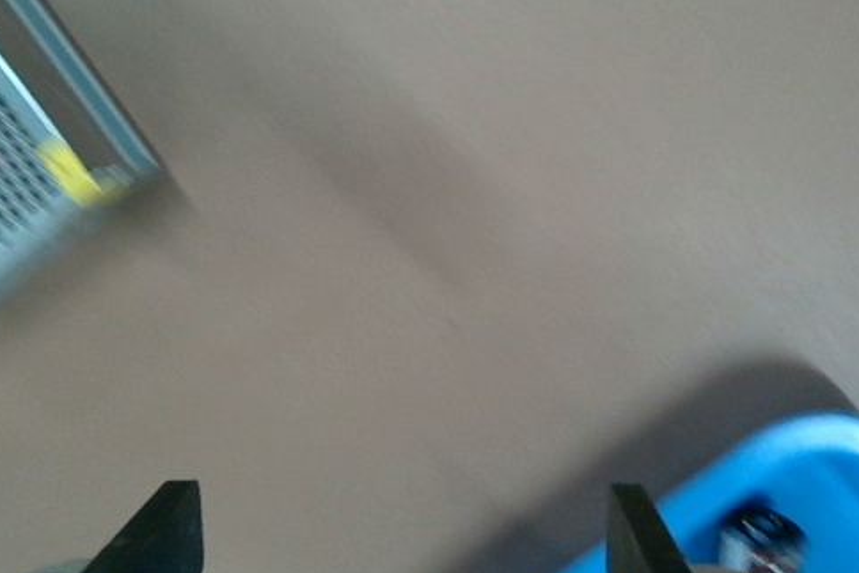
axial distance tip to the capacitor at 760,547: 76 mm
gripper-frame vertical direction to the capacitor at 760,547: Down
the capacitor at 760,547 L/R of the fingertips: Right
